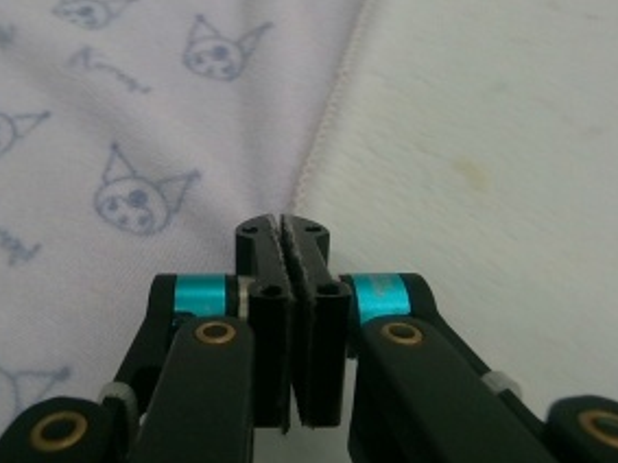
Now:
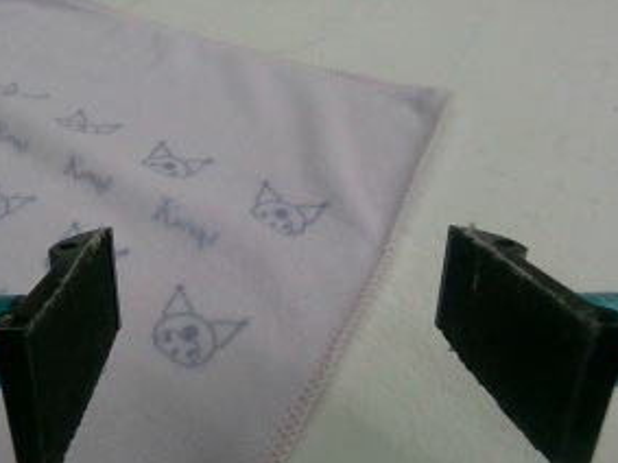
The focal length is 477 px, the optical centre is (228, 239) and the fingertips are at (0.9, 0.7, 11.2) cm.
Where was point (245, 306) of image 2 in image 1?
[192, 160]
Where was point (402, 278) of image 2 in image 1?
[370, 125]
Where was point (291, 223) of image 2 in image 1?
[231, 64]
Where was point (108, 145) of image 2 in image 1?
out of view
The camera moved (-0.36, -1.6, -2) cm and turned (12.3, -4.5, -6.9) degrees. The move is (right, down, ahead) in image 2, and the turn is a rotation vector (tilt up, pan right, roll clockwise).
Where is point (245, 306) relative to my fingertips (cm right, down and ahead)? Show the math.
Same point in image 1: (192, 160)
Lens distortion: small
With the camera's turn undone = (192, 160) rotated by (-12.3, 4.5, 6.9) degrees = (233, 262)
Parallax in y = 262 - 306 = -44 px
Pixels from centre = 262 - 239 = 23 px
Depth = (focal length · move down - pixels from centre · move ahead) / parallax = (477 · (-1.6) - 23 · (-2)) / (-44) = (-763.2 - (-46)) / (-44) = -717.2 / (-44) = 16.3 cm
Right of the camera = (x - centre x) · depth / focal length = (245 - 228) · 16.3 / 477 = 0.6 cm
Down from the camera = (y - centre y) · depth / focal length = (306 - 239) · 16.3 / 477 = 2.3 cm
From the fingertips = (right, down, depth) - fingertips = (0.6, 2.3, 16.3) - (0.9, 0.7, 11.2) = (-0.3, 1.6, 5.1) cm
Between the fingers? no
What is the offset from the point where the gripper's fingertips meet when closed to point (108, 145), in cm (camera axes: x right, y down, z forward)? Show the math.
Same point in image 1: out of view, so can't triangulate
Depth ≈ 21.7 cm
Right of the camera = (x - centre x) · depth / focal length = (108 - 228) · 21.7 / 477 = -5.5 cm
Down from the camera = (y - centre y) · depth / focal length = (145 - 239) · 21.7 / 477 = -4.3 cm
From the fingertips = (right, down, depth) - fingertips = (-5.5, -4.3, 21.7) - (0.9, 0.7, 11.2) = (-6.4, -5.0, 10.5) cm
Between the fingers? no
